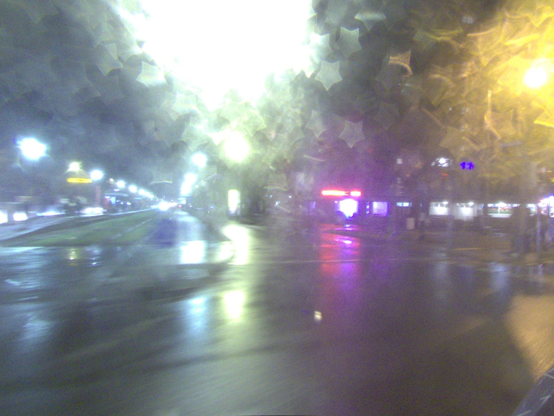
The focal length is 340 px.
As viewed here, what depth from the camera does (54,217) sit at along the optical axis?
77.7 ft

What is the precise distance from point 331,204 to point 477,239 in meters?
29.8

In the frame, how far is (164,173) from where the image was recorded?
51661 millimetres

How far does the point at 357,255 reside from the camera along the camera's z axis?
36.9ft

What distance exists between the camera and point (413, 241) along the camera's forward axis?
16.3 metres

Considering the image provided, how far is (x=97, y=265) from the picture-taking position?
27.7 feet

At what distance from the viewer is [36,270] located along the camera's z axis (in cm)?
776

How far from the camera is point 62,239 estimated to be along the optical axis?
48.3 feet

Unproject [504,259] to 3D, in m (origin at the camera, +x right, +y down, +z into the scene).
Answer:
(7.44, 1.60, 11.21)

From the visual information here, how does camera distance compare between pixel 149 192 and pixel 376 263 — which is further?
pixel 376 263

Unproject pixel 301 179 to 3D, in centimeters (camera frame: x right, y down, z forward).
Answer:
(419, -457, 5752)

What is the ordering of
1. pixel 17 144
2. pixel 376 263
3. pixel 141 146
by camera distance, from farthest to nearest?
pixel 17 144, pixel 376 263, pixel 141 146

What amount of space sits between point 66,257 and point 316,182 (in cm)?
4348

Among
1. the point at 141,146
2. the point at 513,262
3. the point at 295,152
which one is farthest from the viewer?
the point at 295,152

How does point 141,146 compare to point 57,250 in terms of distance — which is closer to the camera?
point 141,146

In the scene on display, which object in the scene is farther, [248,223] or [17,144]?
[17,144]

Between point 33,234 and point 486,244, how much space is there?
826 inches

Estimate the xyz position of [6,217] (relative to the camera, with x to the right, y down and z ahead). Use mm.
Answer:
(-14946, 479, 19088)

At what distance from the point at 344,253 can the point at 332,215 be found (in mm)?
29174

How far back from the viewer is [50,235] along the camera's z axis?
16.2 m

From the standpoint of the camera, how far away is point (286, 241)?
15649 mm

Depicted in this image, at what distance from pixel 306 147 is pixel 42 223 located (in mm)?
42403

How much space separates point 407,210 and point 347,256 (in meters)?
41.9
